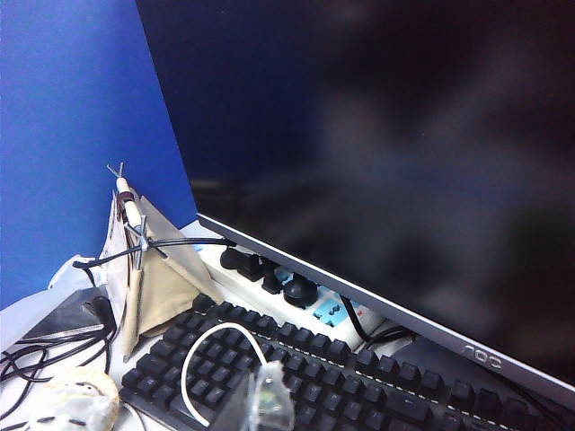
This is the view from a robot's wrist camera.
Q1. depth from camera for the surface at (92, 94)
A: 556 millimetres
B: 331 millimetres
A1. A: 556 millimetres

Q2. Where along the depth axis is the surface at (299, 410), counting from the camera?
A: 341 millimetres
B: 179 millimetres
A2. A: 341 millimetres

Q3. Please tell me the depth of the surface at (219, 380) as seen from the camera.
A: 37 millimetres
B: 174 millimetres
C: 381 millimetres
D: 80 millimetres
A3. C: 381 millimetres

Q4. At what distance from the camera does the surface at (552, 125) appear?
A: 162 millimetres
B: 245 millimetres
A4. A: 162 millimetres

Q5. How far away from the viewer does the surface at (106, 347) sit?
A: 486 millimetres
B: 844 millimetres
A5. A: 486 millimetres

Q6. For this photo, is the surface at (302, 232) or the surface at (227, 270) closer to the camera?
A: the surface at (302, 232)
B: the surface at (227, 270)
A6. A: the surface at (302, 232)

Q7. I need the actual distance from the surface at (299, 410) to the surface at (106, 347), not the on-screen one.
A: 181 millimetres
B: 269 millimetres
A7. B: 269 millimetres

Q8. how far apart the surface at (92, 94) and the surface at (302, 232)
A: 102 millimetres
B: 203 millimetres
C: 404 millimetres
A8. C: 404 millimetres

